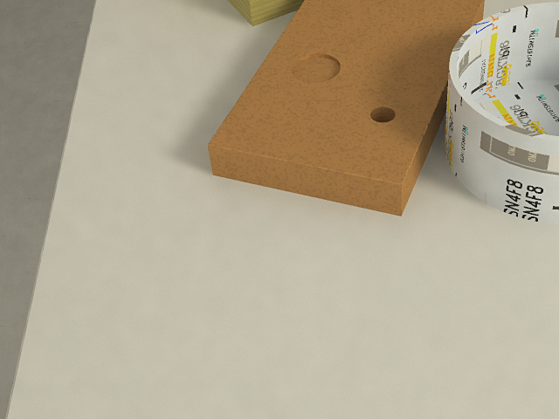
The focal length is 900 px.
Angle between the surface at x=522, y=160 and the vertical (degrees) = 0
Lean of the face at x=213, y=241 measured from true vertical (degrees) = 90
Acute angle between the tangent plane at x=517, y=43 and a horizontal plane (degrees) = 90
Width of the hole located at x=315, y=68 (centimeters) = 3
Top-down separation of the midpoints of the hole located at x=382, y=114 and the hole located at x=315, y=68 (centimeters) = 7
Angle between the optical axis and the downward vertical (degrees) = 45
